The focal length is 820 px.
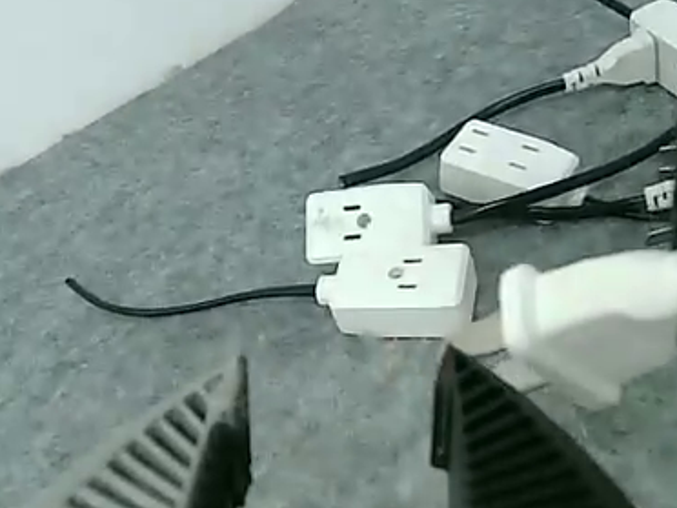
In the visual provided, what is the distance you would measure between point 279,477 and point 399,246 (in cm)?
9.2

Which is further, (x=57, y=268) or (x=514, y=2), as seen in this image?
(x=514, y=2)

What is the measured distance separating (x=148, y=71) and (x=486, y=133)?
231 millimetres

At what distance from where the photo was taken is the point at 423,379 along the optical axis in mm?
275

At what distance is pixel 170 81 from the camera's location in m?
0.48

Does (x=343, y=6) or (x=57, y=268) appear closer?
(x=57, y=268)

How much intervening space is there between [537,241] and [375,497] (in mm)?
116

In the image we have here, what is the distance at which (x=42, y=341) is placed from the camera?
0.34 metres

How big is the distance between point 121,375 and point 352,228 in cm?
10.5

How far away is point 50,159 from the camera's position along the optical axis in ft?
1.47

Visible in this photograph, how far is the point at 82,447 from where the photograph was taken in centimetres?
29.4

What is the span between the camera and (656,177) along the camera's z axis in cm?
31.5

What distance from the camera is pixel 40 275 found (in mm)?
375

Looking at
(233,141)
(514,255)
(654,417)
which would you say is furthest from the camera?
(233,141)

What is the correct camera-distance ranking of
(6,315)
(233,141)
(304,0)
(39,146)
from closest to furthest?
(6,315) < (233,141) < (39,146) < (304,0)

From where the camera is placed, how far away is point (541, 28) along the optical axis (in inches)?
16.19

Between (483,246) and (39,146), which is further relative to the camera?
(39,146)

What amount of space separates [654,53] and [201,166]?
0.21 meters

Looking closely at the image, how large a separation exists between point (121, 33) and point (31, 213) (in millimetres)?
115

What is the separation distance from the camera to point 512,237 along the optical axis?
312mm

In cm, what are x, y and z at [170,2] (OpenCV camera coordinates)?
(-9.5, -14.2, 46.2)

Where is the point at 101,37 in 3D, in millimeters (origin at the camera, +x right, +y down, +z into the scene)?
(-130, -119, 449)

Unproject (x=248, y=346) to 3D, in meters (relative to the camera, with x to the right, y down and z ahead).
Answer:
(-0.034, 0.035, 0.308)
